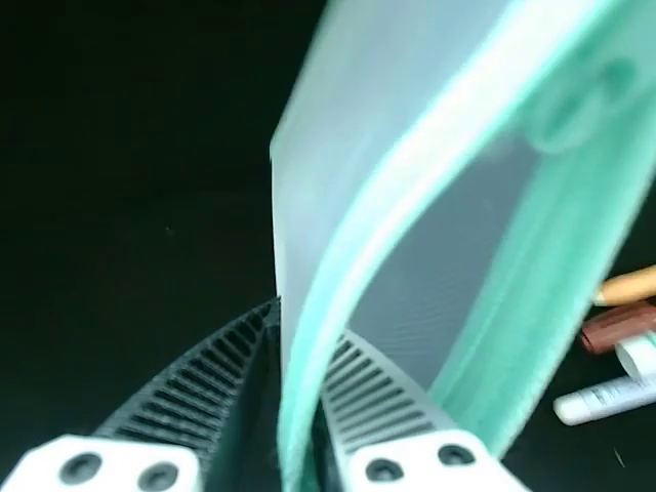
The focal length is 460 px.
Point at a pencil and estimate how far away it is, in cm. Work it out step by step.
Location: (637, 286)
Opposite edges: (621, 275), (630, 301)
Size in pixels = √((630 - 621)² + (301 - 275)²) = 28 px
Actual size ≈ 1.4 cm
Distance = focal length × actual size / size in pixels = 460 × 1.4 / 28 = 23.0 cm
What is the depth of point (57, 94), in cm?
25.7
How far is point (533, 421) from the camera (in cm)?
24.7
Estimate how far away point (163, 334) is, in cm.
26.3
